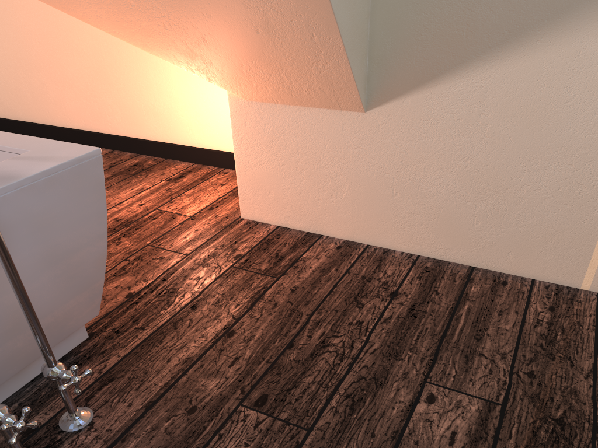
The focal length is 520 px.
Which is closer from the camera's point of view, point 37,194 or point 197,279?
point 37,194

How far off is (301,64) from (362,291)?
811mm

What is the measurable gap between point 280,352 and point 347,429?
35 centimetres

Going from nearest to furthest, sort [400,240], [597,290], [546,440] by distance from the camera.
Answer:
[546,440] → [597,290] → [400,240]

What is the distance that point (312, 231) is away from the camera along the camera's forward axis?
225cm

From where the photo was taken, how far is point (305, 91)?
1.86 metres

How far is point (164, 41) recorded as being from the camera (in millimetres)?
1873

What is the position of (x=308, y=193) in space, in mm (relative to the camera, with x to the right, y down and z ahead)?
(40, -211, 2153)

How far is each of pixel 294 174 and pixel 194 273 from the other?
57cm

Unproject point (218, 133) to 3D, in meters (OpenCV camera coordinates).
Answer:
(-0.45, -0.62, 2.90)

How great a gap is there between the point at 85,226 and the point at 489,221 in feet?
4.39

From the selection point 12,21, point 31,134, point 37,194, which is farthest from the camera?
point 31,134

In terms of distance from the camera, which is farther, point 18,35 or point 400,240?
point 18,35

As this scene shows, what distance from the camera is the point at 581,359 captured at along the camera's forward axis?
1.53m

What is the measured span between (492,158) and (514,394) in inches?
30.2

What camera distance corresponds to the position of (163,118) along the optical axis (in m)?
3.03

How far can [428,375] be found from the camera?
149 cm

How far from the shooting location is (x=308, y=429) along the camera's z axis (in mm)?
1346

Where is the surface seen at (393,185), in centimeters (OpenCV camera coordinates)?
(36, -22, 195)

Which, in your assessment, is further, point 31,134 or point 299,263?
point 31,134

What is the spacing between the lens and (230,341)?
164 cm

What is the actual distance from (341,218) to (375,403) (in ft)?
2.99

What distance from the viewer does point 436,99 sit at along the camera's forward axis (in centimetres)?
172
